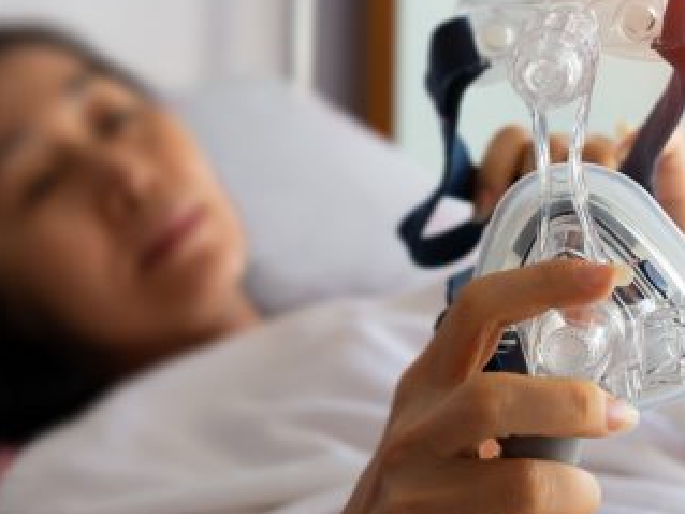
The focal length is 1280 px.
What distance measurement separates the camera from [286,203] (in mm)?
1248

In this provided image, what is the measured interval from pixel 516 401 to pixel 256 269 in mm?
811

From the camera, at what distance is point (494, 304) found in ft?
1.35

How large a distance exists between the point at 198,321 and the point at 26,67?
261 mm

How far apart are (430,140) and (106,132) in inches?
16.2

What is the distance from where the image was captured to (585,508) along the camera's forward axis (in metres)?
0.43

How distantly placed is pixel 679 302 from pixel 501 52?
15 cm

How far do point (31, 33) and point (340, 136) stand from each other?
0.32 m

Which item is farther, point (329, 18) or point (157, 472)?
point (329, 18)

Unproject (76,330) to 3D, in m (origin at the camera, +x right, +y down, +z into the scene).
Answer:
(-0.22, 0.06, 1.08)

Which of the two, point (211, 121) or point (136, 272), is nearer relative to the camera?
point (136, 272)

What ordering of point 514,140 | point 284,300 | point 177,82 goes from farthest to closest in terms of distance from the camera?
point 177,82 → point 284,300 → point 514,140

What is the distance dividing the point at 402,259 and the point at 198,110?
285 mm

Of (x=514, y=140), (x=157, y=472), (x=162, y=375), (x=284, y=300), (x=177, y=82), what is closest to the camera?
(x=514, y=140)

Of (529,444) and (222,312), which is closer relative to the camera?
(529,444)

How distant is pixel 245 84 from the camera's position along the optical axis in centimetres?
135

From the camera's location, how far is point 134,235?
3.43 feet

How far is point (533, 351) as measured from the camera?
423 mm

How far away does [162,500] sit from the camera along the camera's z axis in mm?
728

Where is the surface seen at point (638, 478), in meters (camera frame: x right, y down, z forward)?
(0.15, 0.11, 0.64)

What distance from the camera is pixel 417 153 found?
1.47m

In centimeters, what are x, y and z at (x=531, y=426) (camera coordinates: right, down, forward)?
(6, 5, 41)

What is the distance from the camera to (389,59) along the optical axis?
152 centimetres
